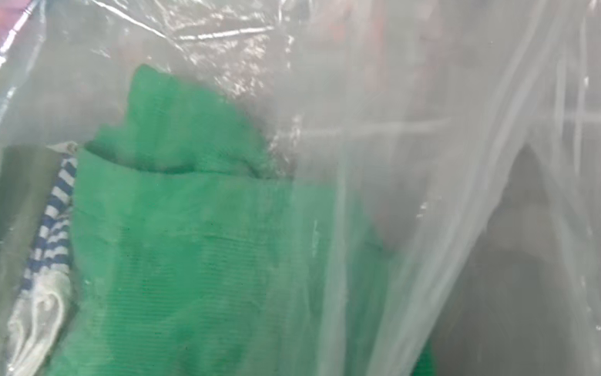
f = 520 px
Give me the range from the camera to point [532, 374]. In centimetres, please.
15.0 centimetres
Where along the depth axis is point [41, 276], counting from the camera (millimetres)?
205 millimetres
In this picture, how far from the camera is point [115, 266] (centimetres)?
20.4 centimetres
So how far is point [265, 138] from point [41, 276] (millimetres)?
104 millimetres
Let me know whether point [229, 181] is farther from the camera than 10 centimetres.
yes
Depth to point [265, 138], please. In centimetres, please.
23.0 centimetres
